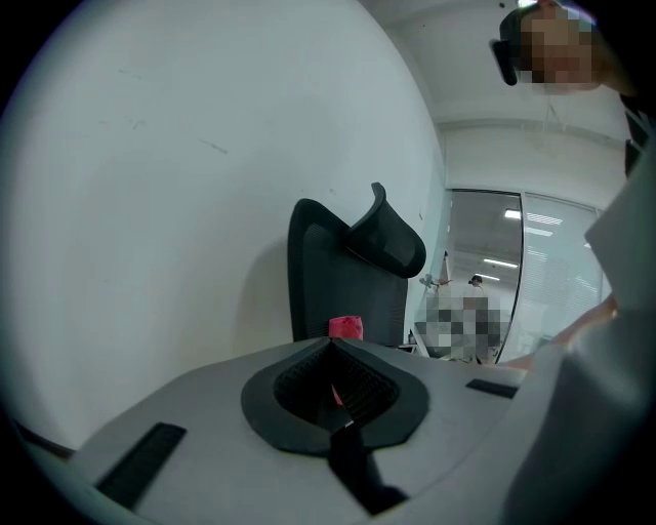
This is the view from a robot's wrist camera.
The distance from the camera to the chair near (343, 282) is 33.1cm.
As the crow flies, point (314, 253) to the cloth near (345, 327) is 14.3cm.
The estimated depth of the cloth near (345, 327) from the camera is 25.7cm.
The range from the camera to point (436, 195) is 118.5cm.
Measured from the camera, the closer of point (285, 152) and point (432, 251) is point (285, 152).
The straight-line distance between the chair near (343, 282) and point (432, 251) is 124.4cm.
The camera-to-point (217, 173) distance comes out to 20.9cm.
